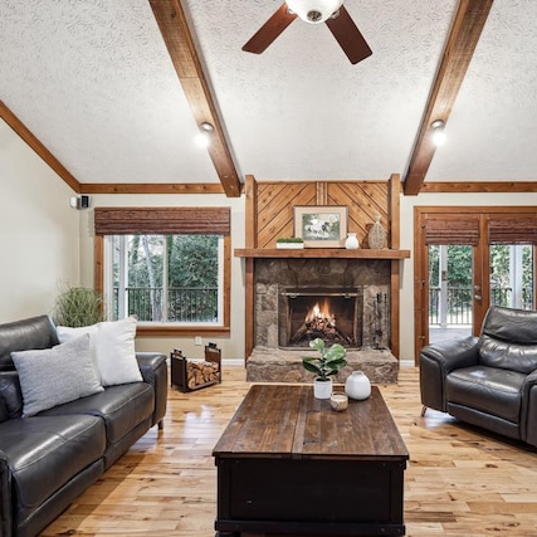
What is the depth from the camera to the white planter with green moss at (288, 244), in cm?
461.3
